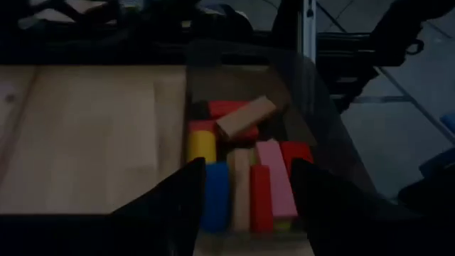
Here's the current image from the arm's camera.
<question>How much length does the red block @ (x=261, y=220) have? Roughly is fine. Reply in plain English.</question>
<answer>Estimated 0.05 meters.</answer>
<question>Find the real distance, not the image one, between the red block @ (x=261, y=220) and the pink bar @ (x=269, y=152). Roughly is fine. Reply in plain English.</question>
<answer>I'd say 0.06 meters.</answer>
